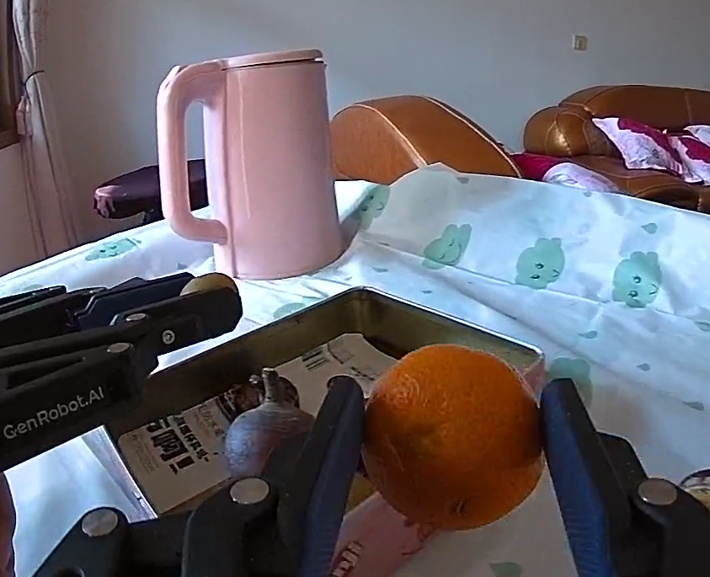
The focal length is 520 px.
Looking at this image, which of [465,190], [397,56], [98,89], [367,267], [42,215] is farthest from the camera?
[397,56]

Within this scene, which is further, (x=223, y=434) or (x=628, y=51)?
(x=628, y=51)

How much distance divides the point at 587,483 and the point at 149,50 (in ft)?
8.207

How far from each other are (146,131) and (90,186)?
0.370 m

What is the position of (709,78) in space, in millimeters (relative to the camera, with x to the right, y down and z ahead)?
(2490, -1510, 2837)

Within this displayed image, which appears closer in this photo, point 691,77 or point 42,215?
point 42,215

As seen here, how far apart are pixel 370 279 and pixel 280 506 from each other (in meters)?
0.372

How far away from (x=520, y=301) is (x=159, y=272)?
14.47 inches

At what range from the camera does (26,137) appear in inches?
70.06

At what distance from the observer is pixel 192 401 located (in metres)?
0.292

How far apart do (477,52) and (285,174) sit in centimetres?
239.7

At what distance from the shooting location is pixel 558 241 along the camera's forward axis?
0.459m

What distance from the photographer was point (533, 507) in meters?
0.218

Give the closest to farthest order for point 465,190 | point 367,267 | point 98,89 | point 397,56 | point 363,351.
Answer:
point 363,351
point 367,267
point 465,190
point 98,89
point 397,56

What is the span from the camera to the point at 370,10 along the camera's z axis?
227.5 cm

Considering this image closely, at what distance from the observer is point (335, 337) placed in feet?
1.179

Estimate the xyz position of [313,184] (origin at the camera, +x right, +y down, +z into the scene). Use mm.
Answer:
(-42, -100, 496)

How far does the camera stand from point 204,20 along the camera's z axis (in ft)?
6.890

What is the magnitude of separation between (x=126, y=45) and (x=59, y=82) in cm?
36.3

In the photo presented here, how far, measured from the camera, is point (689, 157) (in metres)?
2.236

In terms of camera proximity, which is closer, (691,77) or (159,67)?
(159,67)

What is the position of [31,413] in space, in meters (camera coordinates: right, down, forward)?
(-0.085, 0.033, 0.113)

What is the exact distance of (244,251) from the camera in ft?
1.638
